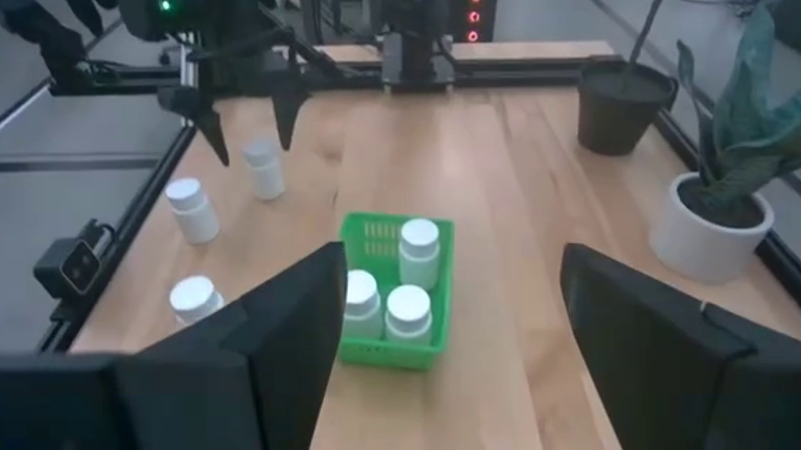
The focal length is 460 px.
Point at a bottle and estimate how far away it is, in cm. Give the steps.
Position in the image: (192, 208)
Opposite edges: (178, 179), (207, 241)
Size in pixels = sqrt((207 - 178)^2 + (241 - 179)^2) = 68 px
Actual size ≈ 7.8 cm
Distance = focal length * actual size / size in pixels = 460 * 7.8 / 68 = 52.8 cm
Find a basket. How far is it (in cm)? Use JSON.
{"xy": [370, 229], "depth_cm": 49.2}
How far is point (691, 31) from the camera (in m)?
3.124
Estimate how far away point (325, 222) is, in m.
0.555
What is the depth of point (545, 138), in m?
0.686
